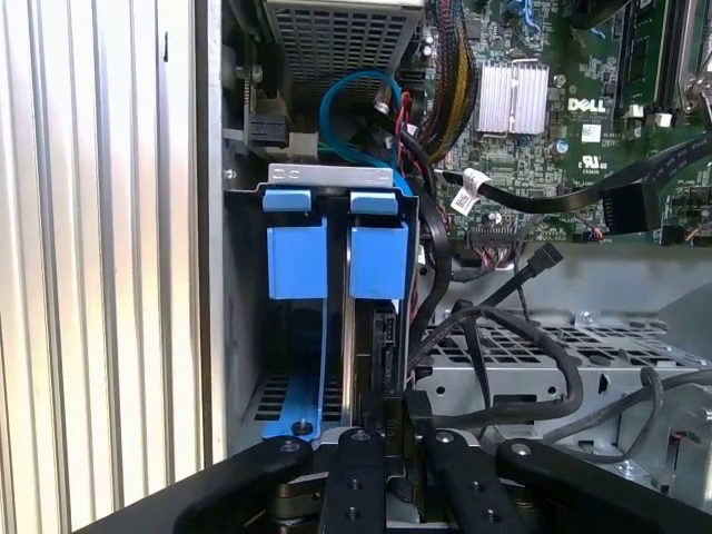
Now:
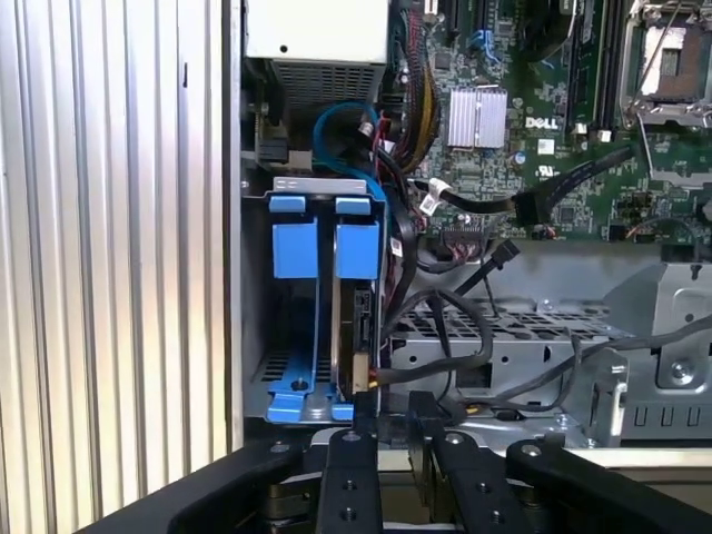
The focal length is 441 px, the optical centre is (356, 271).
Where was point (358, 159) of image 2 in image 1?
[373, 146]
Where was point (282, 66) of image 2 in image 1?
[279, 11]
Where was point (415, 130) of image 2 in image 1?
[445, 109]
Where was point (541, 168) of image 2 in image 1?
[585, 159]
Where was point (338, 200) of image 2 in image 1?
[354, 196]
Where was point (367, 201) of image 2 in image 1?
[393, 197]
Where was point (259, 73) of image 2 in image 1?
[250, 26]
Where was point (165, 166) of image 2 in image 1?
[142, 155]
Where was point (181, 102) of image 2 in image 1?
[161, 80]
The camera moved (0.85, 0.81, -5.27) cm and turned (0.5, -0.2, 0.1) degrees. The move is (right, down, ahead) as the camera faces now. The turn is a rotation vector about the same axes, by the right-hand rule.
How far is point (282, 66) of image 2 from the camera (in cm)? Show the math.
In image 1: (279, 11)
Lens distortion: small
Without the rotation = (279, 11) rotated by (-0.5, 0.2, -0.1) degrees = (281, 16)
Parallax in y = 16 - 66 = -50 px
Pixels from centre = 16 - 271 = -255 px
Depth = (focal length · move down - pixels from centre · move ahead) / parallax = (441 · 0.81 - (-255) · (-5.27)) / (-50) = (357.21 - 1343.85) / (-50) = -986.64 / (-50) = 19.7 cm
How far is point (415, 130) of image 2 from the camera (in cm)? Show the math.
In image 1: (445, 109)
Lens distortion: small
Without the rotation = (445, 109) rotated by (-0.5, 0.2, -0.1) degrees = (446, 113)
Parallax in x = 446 - 415 = 31 px
Pixels from centre = 446 - 356 = 90 px
Depth = (focal length · move right - pixels from centre · move ahead) / parallax = (441 · 0.85 - 90 · (-5.27)) / 31 = (374.85 - (-474.3)) / 31 = 849.15 / 31 = 27.4 cm
